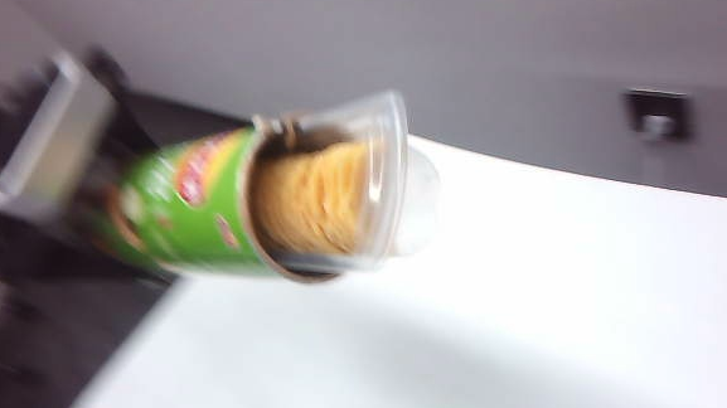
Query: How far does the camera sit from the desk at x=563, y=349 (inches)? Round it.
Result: approximately 15 in
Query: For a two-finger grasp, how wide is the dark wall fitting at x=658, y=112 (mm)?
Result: approximately 99 mm
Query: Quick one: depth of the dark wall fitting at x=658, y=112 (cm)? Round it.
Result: approximately 87 cm
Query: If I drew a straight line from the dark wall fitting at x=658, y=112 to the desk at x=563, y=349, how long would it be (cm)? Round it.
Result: approximately 63 cm
